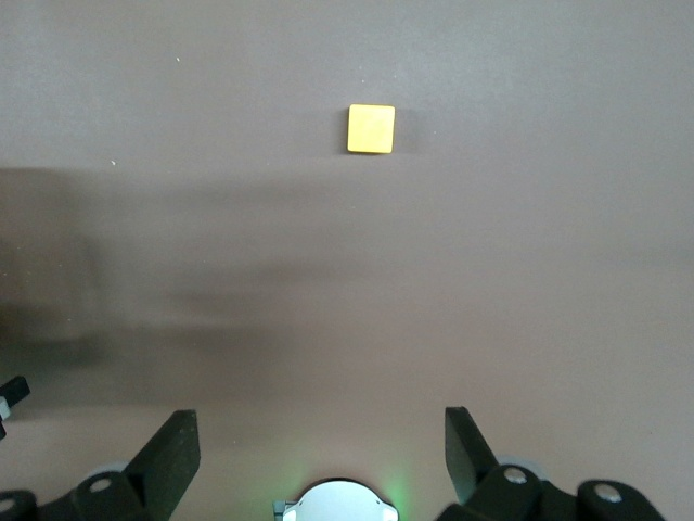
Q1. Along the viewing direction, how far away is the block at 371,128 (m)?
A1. 0.458

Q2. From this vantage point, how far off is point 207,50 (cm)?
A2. 47.9

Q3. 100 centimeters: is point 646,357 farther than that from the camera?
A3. No.

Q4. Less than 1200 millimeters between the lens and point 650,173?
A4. Yes.

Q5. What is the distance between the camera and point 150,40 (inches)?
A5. 18.8

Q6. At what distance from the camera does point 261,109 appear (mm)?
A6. 498

